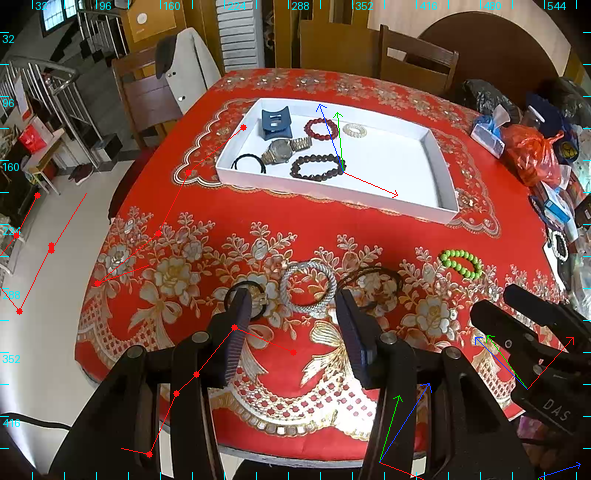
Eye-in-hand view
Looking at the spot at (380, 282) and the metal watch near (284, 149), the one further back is the metal watch near (284, 149).
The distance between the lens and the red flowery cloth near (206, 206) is 28.7 centimetres.
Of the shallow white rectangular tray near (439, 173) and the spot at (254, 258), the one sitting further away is the shallow white rectangular tray near (439, 173).
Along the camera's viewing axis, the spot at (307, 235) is 26.7 centimetres out.
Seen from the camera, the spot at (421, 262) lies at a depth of 25.0 centimetres.
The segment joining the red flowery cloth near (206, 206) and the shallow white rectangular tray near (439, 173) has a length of 36.5 centimetres.
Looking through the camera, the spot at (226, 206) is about 28.7 centimetres away.
